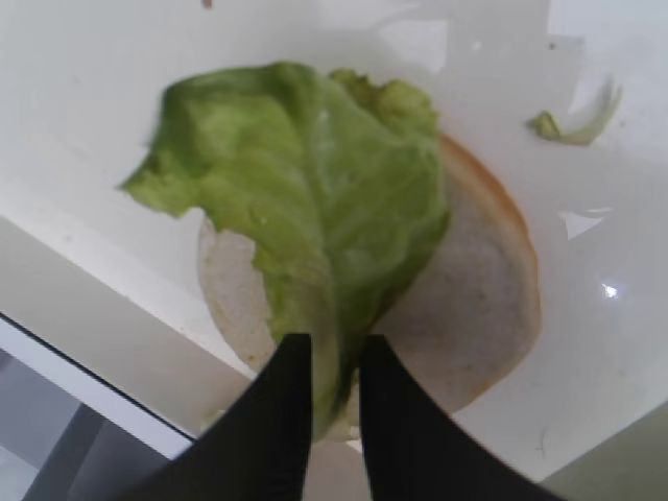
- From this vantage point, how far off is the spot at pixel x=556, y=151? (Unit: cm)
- It's about 11.7 centimeters away.
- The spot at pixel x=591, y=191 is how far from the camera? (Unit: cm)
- 11.9 centimeters from the camera.
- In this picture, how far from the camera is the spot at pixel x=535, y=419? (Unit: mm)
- Around 152 millimeters.
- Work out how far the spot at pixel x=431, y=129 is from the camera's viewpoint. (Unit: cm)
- About 11.8 centimeters.
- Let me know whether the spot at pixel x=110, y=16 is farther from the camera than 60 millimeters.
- Yes.
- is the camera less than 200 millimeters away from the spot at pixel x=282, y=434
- Yes.
